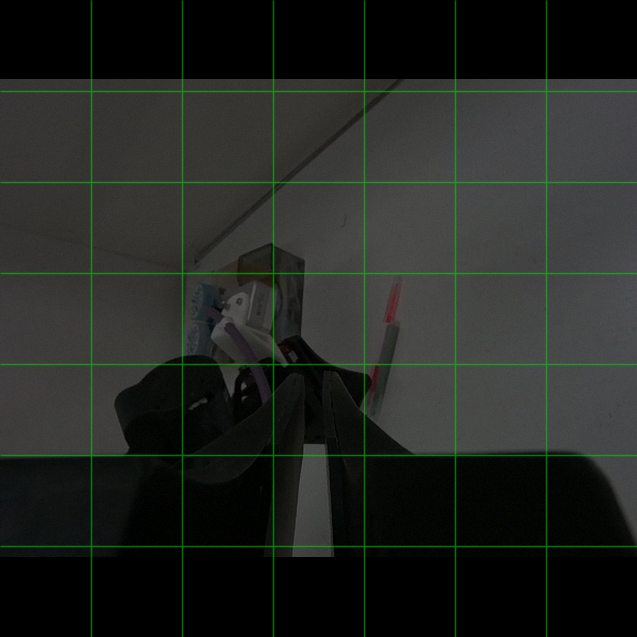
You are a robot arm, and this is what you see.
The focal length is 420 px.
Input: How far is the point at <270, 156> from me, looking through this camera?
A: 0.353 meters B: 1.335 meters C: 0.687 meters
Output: C
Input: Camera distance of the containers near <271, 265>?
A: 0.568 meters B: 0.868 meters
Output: A
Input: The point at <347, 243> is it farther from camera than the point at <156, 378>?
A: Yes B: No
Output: A
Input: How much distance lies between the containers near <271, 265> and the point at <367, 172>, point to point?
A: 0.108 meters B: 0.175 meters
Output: B
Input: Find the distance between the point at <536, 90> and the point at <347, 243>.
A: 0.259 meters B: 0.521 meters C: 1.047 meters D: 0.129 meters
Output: A
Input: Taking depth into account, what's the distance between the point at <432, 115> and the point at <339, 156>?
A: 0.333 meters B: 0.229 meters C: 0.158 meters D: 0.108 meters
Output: C
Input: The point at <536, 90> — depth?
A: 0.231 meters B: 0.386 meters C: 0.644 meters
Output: B
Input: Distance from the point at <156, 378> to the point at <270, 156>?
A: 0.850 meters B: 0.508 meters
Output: B
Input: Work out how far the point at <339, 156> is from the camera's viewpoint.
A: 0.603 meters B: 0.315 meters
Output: A
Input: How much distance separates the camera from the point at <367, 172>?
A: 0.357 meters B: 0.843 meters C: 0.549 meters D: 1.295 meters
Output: C
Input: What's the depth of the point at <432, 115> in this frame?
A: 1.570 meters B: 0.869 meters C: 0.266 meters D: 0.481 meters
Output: D
